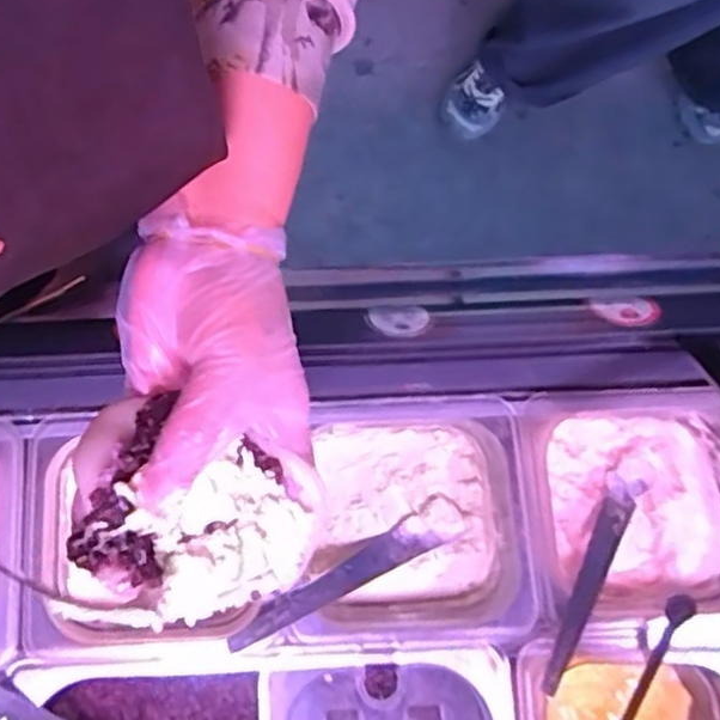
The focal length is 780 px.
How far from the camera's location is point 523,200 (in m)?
1.57

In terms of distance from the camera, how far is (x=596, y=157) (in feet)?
5.16

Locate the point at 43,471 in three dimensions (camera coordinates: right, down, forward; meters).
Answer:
(-0.224, 0.077, 0.538)

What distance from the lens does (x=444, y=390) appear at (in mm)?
587

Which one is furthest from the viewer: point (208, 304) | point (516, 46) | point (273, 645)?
point (516, 46)

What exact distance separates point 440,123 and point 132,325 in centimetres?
130.0

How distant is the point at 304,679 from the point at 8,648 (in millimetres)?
194

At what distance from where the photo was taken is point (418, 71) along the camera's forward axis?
5.125ft

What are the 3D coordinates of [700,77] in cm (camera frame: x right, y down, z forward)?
(62.4, -53.9, 151.9)

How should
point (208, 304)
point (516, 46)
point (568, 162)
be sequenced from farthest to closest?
point (568, 162)
point (516, 46)
point (208, 304)

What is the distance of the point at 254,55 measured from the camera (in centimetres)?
32.7

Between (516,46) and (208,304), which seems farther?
(516,46)

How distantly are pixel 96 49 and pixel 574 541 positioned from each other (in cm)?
52.1

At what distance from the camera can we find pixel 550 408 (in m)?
0.61

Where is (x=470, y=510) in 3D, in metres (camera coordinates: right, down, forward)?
(0.075, 0.105, 0.619)

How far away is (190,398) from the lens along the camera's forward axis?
30.8 centimetres

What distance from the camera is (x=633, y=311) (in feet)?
1.94

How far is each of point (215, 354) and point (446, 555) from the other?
1.147ft

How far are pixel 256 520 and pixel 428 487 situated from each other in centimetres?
28.6

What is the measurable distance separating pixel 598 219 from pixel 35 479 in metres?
1.31

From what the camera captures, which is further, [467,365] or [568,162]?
[568,162]

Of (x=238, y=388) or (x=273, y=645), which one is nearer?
(x=238, y=388)

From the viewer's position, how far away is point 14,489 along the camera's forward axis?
525 mm
